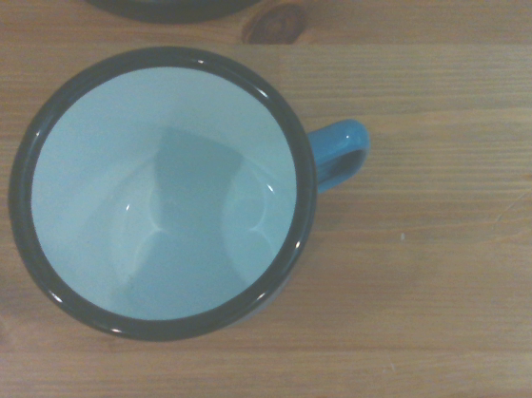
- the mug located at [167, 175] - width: 4 inches
